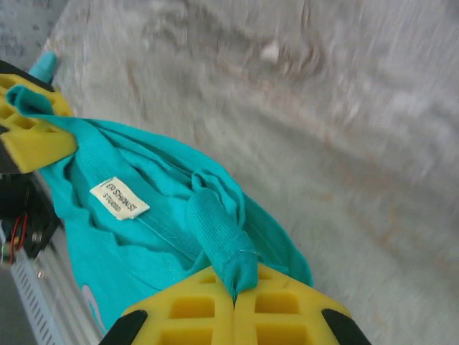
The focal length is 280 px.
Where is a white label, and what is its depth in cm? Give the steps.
Position in the image: (115, 195)
Endpoints: (109, 210), (129, 189)
Span in the image = √((129 − 109)² + (210 − 189)²) = 29 px
Physical span ≈ 1.4 cm
Depth = focal length × physical span ÷ span in the image = 280 × 1.4 ÷ 29 = 13.5 cm
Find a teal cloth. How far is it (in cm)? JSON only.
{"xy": [201, 223], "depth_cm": 8.1}
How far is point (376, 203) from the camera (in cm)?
19.2
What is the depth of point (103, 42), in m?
0.45
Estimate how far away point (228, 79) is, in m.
0.29
